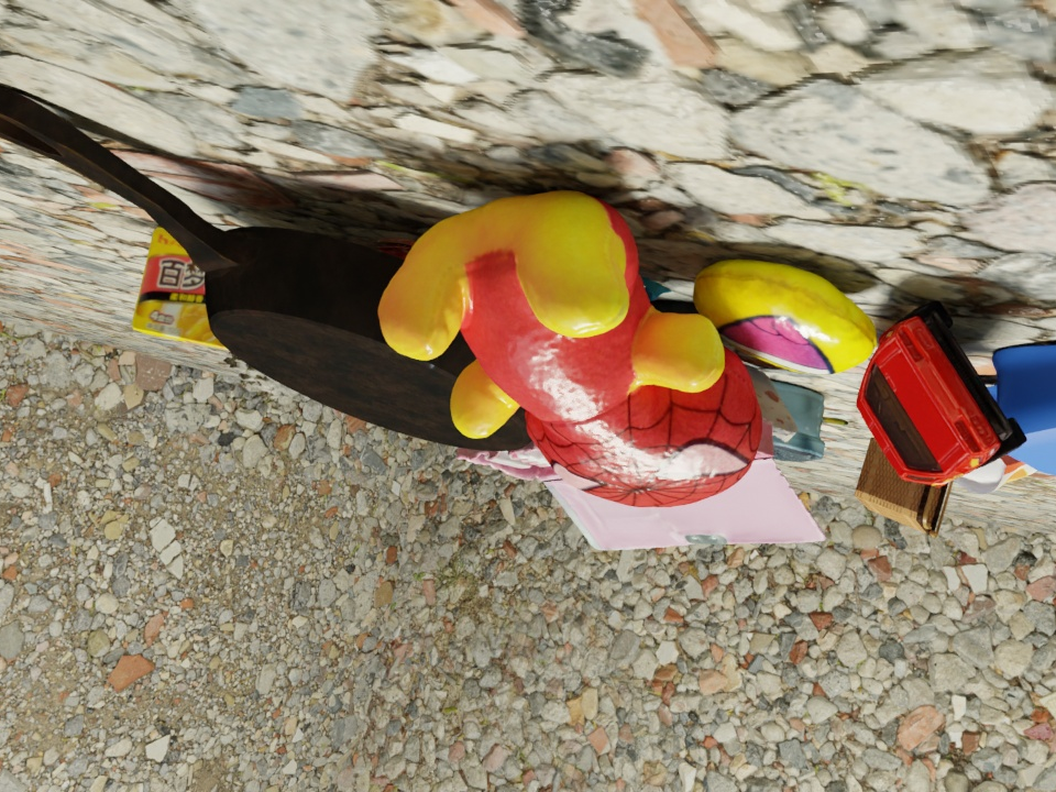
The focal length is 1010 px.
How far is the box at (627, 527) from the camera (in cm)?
73.0
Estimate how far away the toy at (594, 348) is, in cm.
49.1
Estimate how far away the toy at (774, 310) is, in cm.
50.0
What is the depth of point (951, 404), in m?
0.516
